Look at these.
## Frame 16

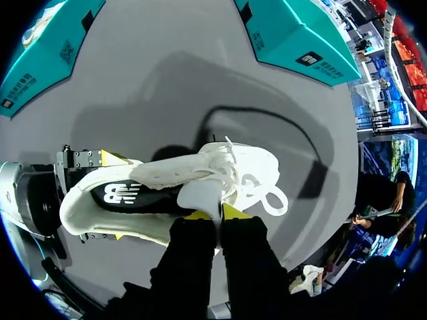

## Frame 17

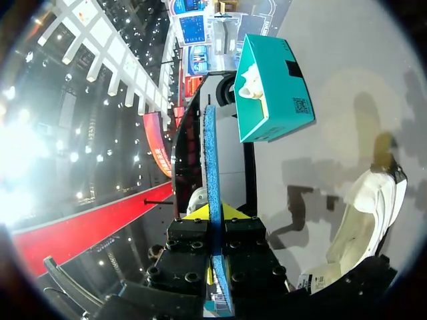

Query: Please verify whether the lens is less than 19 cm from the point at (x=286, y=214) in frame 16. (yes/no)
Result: No.
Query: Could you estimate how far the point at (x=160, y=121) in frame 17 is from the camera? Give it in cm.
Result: 616
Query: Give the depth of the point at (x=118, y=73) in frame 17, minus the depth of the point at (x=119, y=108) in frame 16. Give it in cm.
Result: 422
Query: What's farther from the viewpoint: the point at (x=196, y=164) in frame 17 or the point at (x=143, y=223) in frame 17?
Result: point at (x=143, y=223) in frame 17
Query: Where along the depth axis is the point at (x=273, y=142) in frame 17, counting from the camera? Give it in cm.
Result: 60
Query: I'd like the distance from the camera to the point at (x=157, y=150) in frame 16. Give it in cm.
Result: 21
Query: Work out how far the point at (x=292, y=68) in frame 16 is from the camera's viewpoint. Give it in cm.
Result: 26
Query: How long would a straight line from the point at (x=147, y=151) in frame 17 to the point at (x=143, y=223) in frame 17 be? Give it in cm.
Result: 361
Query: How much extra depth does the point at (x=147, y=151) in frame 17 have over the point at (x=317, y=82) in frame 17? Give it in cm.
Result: 629
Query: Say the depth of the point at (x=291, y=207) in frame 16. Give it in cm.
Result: 29
